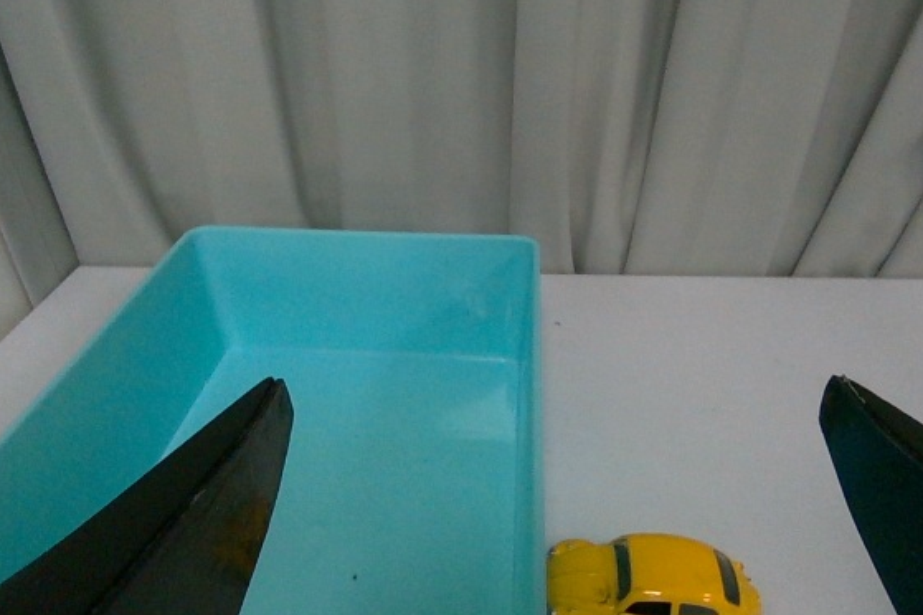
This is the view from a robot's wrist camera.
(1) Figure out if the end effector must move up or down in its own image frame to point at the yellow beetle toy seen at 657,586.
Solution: down
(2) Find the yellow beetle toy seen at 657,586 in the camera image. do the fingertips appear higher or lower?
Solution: higher
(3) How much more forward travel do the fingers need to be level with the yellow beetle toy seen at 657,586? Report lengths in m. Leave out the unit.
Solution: 0.104
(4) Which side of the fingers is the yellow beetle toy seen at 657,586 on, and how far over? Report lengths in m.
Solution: right 0.070
